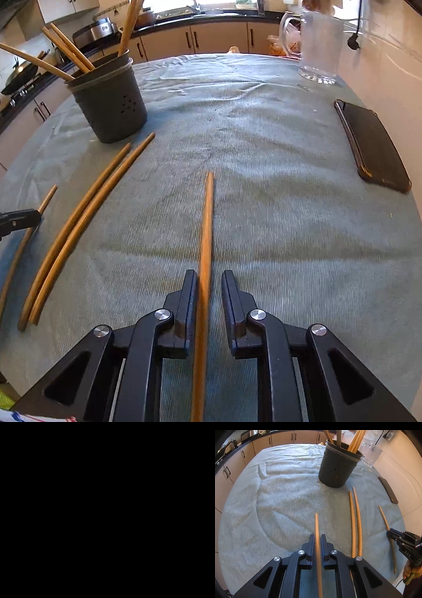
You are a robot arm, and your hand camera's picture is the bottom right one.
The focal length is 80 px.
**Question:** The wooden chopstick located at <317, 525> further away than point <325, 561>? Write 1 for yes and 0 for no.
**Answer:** 1

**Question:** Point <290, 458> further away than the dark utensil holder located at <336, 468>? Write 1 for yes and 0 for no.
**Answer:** 1

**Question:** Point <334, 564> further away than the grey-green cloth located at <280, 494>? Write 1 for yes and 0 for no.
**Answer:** 0

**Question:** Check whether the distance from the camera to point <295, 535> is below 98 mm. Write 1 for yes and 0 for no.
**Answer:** 0

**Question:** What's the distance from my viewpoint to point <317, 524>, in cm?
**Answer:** About 14.0 cm.

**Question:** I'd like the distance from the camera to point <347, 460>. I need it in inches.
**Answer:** Point <347, 460> sits about 4.4 in away.

